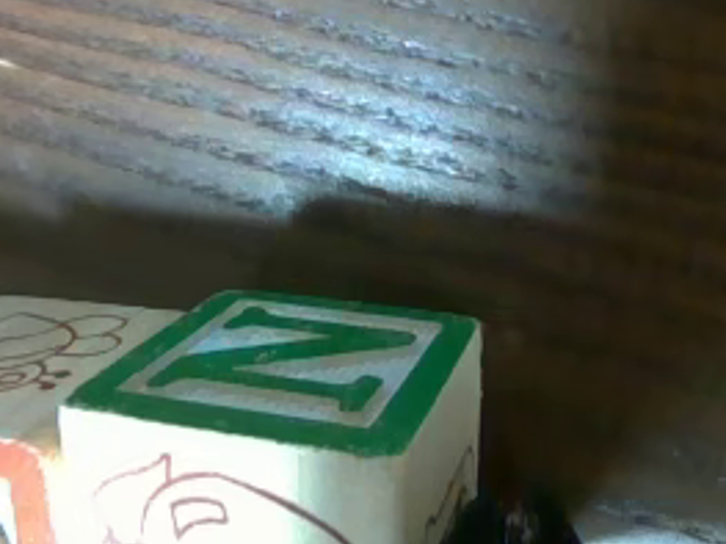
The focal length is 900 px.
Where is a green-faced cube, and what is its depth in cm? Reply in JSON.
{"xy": [271, 437], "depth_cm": 7.1}
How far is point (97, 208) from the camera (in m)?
0.098
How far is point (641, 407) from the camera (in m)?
0.091
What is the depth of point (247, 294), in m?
0.094
